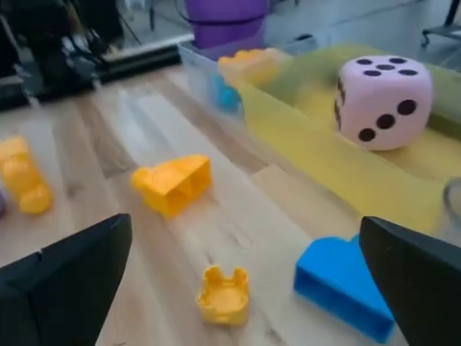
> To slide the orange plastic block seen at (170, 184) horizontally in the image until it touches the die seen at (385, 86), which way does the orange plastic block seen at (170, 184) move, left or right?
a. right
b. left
a. right
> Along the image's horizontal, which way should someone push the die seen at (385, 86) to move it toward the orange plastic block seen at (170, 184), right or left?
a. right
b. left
b. left
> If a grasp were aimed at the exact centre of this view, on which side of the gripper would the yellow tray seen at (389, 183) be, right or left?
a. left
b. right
b. right
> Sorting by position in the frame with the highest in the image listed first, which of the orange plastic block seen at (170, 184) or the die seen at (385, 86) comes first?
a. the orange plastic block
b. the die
b. the die
